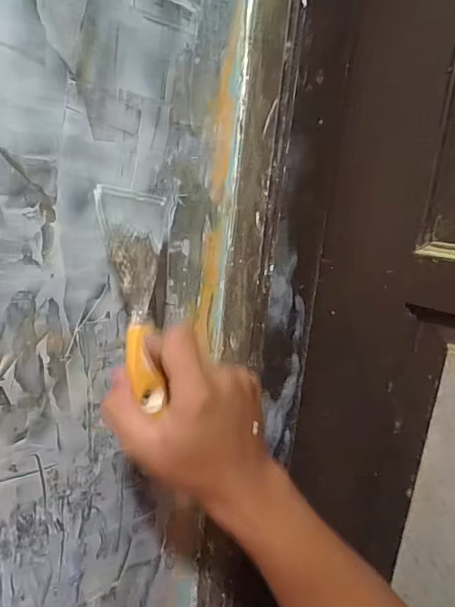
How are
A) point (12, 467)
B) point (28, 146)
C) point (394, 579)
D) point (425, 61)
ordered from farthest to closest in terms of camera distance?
point (394, 579)
point (425, 61)
point (12, 467)
point (28, 146)

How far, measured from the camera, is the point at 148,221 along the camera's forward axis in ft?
1.073

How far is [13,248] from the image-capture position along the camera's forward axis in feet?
0.969

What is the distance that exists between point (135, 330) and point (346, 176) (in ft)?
0.906

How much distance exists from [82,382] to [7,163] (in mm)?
173

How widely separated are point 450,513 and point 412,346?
0.149m

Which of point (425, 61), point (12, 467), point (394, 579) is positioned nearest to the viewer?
point (12, 467)

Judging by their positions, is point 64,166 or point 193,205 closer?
point 64,166

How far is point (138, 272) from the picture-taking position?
0.319 metres

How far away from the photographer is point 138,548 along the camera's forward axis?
436 millimetres

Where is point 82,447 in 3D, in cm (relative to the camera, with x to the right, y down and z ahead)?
(-12.3, 12.2, 36.8)

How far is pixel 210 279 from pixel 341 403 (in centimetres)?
19.2

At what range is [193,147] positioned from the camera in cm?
37.4

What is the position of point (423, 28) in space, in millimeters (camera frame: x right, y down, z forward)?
(166, -233, 367)

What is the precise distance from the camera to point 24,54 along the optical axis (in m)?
0.274

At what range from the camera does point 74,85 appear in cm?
29.8

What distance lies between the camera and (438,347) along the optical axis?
0.381 m

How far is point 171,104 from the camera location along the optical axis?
35.1cm

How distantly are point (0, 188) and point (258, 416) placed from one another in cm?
23.3

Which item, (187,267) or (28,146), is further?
(187,267)

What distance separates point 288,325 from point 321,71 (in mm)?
235

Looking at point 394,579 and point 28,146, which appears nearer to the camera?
point 28,146

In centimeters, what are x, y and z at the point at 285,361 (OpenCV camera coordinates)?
(6.1, 6.1, 45.3)
